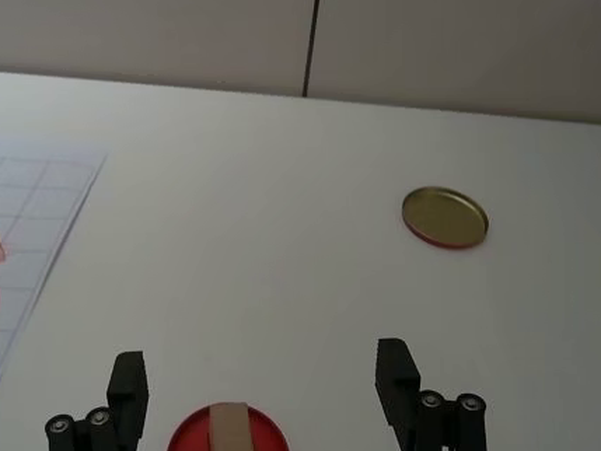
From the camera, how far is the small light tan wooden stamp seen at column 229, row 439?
25cm or so.
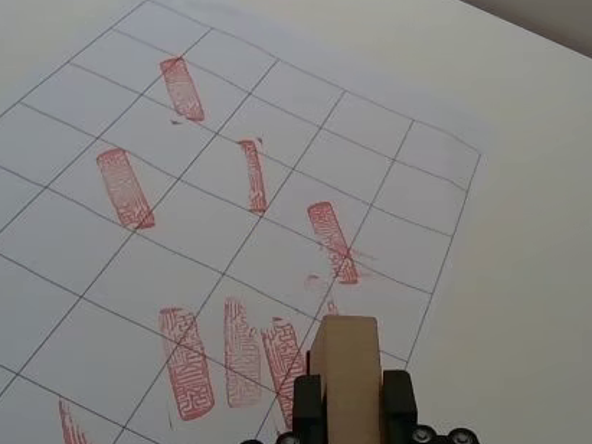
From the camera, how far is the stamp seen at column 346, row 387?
16cm or so.
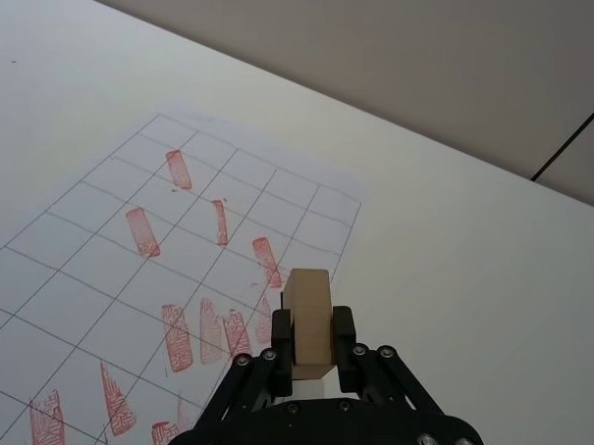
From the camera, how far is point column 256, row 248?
27cm or so.
